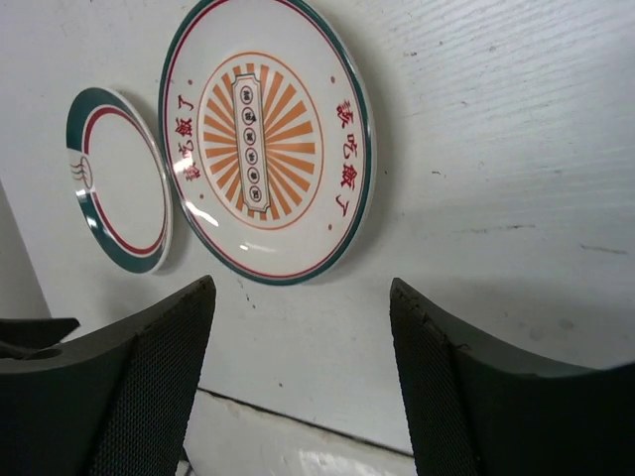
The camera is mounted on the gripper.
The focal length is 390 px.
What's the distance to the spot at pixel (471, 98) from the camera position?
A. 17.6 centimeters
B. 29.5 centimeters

A. 17.6 centimeters

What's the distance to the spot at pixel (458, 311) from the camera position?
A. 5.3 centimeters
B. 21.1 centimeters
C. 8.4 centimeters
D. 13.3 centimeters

B. 21.1 centimeters

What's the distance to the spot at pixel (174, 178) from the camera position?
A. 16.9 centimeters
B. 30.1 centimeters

B. 30.1 centimeters

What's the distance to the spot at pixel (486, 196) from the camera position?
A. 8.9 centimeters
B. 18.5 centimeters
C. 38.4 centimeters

B. 18.5 centimeters

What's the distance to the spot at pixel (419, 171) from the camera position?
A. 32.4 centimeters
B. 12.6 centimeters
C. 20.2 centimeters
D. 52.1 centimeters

C. 20.2 centimeters

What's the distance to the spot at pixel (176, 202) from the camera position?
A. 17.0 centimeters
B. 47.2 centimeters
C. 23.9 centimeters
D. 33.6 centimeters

D. 33.6 centimeters

